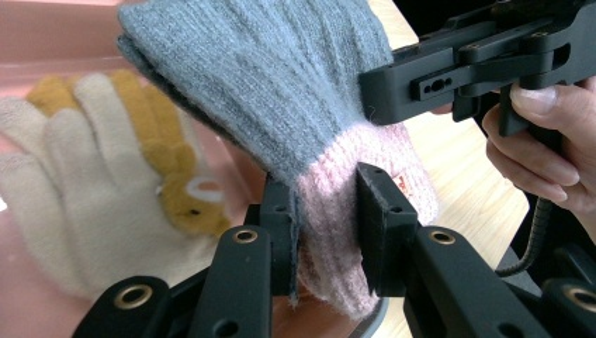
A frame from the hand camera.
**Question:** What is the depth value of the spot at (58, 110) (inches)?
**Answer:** Somewhere near 7.3 inches.

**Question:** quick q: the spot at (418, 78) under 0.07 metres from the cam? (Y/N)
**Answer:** N.

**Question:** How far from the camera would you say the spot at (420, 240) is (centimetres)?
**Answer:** I'd estimate 6.8 centimetres.

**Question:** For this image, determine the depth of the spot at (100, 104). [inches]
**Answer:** Depth: 7.7 inches.

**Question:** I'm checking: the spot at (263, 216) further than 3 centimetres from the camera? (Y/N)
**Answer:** Y.

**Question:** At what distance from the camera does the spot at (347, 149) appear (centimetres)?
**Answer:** Estimated at 9.8 centimetres.

